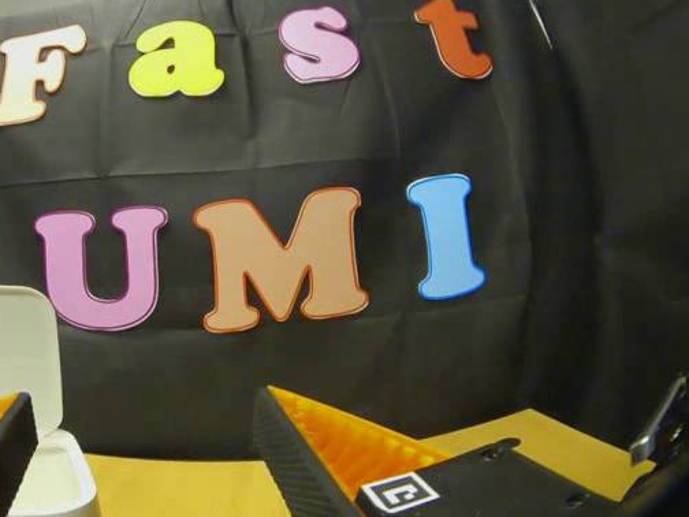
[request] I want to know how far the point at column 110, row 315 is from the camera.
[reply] ~81.6 cm.
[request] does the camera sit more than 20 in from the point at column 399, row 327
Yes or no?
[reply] Yes.
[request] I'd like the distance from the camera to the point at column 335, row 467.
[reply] ~11.0 cm.
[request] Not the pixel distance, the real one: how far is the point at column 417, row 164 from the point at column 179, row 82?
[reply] ~57.4 cm.
